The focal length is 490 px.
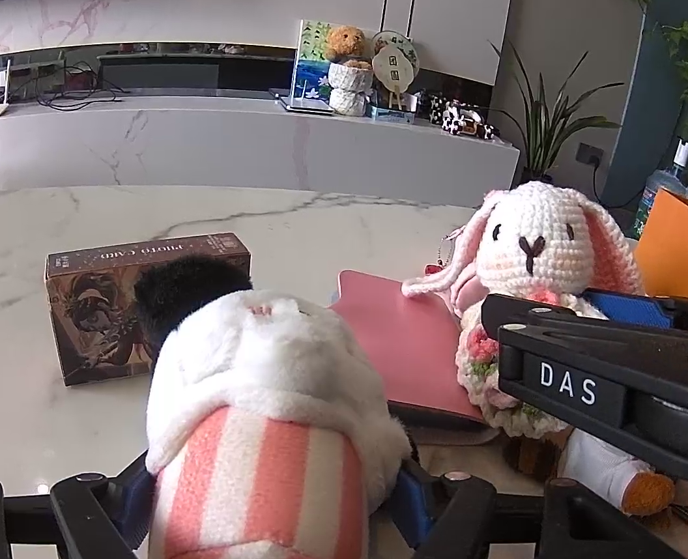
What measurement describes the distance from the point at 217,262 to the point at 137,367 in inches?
3.63

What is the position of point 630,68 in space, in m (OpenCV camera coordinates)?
(1.396, -1.037, 1.875)

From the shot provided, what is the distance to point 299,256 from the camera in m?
0.343

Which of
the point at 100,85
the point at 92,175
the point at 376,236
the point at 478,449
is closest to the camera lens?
the point at 478,449

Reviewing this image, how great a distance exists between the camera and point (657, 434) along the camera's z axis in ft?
0.300

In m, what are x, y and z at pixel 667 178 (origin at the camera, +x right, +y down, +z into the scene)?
(1.546, -0.522, 1.902)

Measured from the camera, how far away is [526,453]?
0.651ft

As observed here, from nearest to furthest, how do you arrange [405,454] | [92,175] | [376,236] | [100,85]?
[405,454], [376,236], [92,175], [100,85]

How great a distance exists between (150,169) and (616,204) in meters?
2.185

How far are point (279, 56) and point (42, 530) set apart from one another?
1.708 meters

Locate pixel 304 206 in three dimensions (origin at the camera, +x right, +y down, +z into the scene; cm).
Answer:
(-3.4, -6.6, 43.4)

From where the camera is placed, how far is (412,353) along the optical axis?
23.0 cm

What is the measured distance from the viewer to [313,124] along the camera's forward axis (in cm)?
142.6

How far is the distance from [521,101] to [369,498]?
2.045 meters

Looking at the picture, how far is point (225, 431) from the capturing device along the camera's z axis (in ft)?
0.328

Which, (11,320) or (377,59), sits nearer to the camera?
(11,320)

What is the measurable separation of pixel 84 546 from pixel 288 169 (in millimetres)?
1475

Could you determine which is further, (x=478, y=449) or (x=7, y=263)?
(x=7, y=263)

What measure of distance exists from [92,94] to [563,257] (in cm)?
165.7

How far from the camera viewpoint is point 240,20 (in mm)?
1440

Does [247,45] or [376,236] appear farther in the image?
[247,45]

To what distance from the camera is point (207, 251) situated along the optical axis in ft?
0.667

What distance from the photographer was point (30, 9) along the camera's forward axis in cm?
119.1
